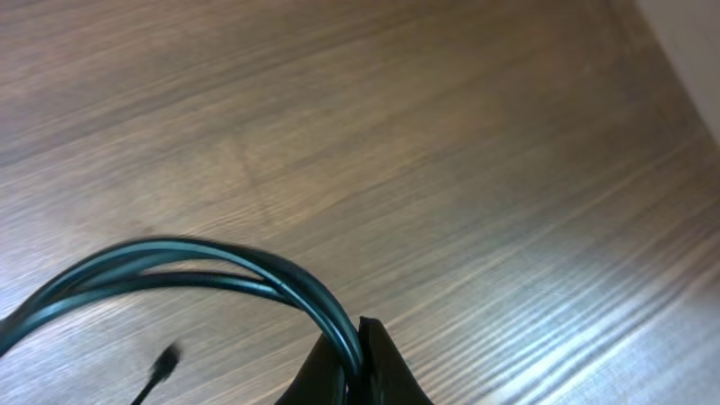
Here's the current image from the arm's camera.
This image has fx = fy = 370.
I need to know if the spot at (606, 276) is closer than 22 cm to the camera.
No.
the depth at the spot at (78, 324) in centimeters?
29.5 cm.
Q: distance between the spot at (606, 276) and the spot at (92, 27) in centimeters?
55.6 cm.
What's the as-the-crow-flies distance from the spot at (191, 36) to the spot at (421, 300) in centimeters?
33.0 cm.
